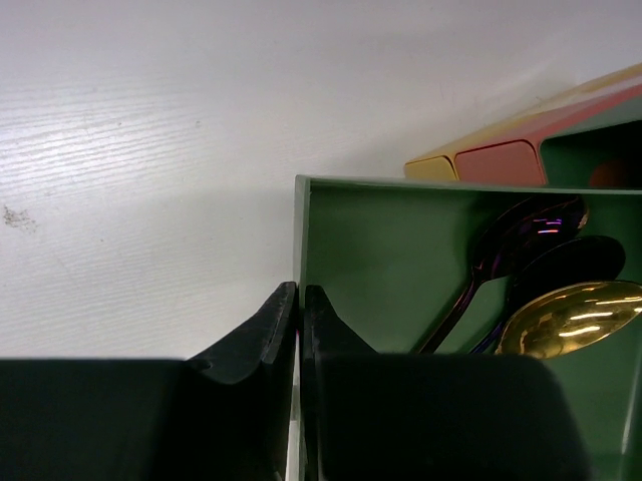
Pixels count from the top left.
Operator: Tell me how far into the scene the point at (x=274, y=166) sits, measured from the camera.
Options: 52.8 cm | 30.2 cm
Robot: 30.2 cm
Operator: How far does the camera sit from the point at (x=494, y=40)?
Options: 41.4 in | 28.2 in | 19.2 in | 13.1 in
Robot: 13.1 in
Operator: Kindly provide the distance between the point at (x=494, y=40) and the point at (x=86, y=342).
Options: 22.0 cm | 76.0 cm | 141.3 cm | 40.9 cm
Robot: 40.9 cm
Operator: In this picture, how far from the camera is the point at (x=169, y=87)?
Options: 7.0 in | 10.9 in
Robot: 10.9 in
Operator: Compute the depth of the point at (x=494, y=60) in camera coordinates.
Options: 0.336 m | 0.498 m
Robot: 0.336 m
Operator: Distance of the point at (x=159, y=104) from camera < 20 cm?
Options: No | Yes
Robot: No
